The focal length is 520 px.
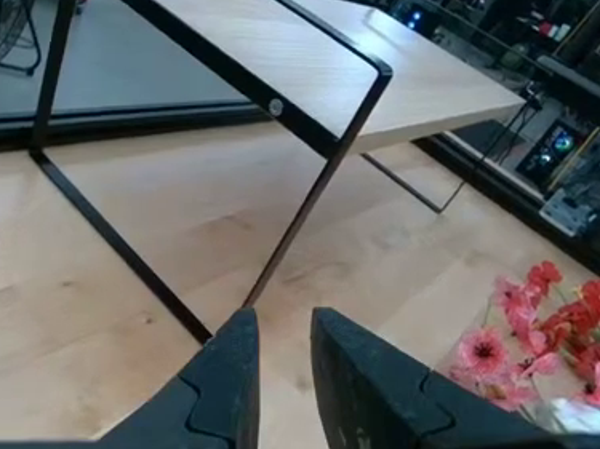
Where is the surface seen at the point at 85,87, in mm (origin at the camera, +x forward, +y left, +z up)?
(2174, 938, 604)

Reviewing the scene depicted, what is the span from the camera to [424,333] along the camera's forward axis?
1.365 feet

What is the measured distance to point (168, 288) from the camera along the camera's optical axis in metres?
0.32

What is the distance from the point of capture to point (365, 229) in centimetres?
50.8

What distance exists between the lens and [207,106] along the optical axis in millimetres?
523

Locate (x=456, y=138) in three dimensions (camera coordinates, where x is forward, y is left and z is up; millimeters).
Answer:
(843, -240, 134)

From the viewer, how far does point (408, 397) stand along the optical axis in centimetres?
6.8

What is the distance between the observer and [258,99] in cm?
24.0

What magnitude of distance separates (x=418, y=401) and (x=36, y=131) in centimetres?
35.7

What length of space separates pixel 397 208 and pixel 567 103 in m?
0.89

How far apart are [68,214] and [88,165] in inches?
2.61

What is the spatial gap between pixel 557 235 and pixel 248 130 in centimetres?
43.5

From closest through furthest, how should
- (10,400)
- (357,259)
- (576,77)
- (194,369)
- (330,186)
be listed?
(194,369) < (10,400) < (357,259) < (330,186) < (576,77)

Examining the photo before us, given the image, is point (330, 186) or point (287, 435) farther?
point (330, 186)

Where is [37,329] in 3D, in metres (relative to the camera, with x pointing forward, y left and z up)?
(0.250, 0.134, -0.054)

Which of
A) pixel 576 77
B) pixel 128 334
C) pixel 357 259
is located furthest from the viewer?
pixel 576 77

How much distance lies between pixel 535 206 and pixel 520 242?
97 mm

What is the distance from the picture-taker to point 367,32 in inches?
18.11

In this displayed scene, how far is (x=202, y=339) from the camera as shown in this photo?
300mm

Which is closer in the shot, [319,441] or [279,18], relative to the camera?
[319,441]

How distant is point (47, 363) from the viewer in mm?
238

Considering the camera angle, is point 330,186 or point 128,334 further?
point 330,186
